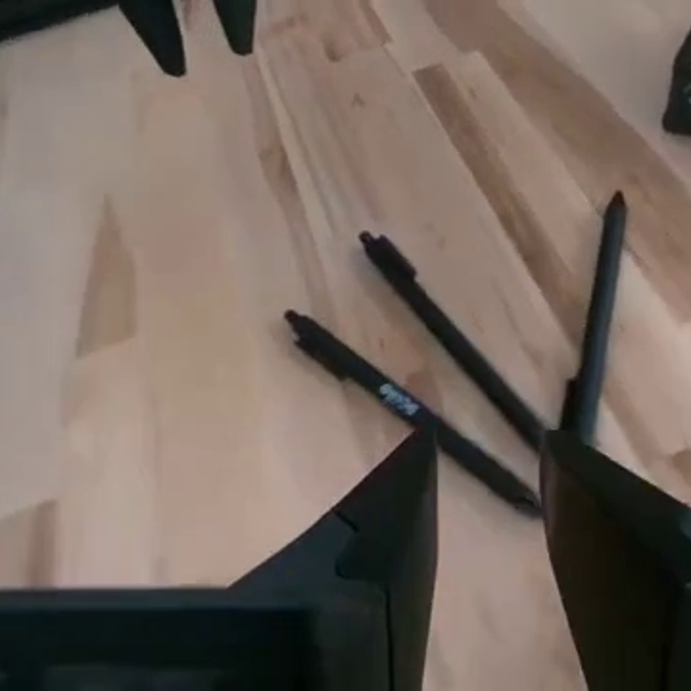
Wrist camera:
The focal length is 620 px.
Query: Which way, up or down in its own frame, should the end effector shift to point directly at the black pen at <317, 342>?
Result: Down.
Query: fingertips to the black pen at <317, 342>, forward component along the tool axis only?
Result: ~15.4cm.
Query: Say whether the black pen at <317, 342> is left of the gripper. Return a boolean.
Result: True
